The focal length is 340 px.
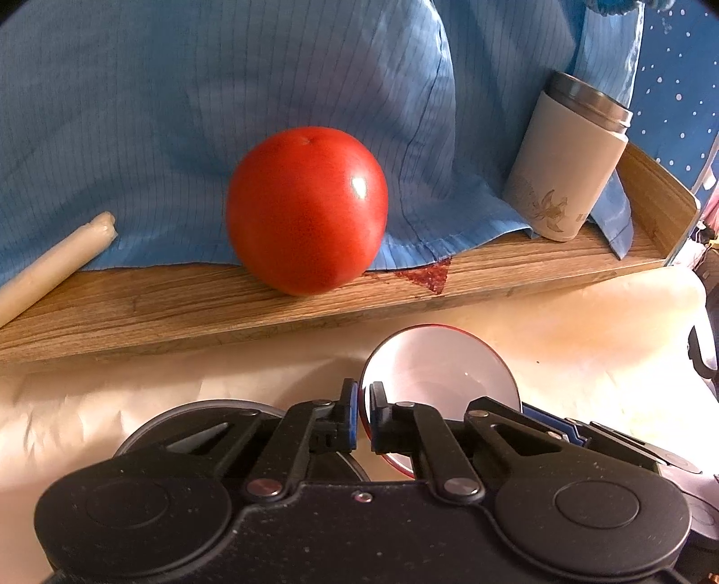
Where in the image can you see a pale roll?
(54, 260)

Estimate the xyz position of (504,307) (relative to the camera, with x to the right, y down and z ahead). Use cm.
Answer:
(9.6, -0.5, 21.7)

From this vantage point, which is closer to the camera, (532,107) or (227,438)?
(227,438)

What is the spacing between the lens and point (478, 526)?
4.9 centimetres

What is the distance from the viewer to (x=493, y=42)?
0.462ft

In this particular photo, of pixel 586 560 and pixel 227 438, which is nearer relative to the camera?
pixel 586 560

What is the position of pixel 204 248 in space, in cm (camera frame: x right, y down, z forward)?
(-8.0, -3.3, 15.6)

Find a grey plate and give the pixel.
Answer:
(196, 419)

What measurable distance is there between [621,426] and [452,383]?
6.22 inches

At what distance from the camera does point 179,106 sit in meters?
0.12

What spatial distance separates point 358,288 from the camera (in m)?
0.16

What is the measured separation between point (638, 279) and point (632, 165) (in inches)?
5.48

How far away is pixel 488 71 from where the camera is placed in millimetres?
156

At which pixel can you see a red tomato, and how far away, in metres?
[307,209], 0.116 metres

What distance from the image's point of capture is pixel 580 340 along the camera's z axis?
0.23 metres

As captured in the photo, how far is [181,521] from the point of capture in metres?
0.05

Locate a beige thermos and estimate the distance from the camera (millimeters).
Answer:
[567, 163], 165 millimeters

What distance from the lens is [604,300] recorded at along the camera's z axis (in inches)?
8.38

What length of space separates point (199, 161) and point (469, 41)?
164 mm

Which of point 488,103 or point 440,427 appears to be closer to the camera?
point 440,427

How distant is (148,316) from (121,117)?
10.2cm

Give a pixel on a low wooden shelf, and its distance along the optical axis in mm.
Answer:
(180, 306), 142 mm
